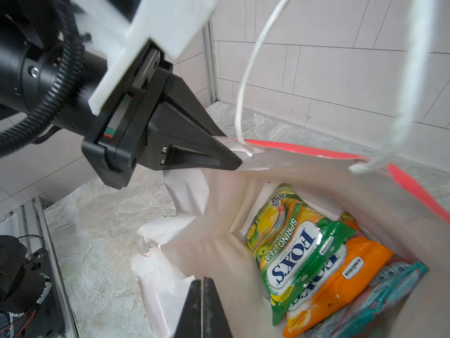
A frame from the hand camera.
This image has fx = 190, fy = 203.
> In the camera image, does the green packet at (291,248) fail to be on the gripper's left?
yes
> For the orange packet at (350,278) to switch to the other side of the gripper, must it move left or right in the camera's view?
left
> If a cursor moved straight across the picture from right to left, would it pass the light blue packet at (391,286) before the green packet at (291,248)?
yes
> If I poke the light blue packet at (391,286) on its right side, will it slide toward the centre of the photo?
yes
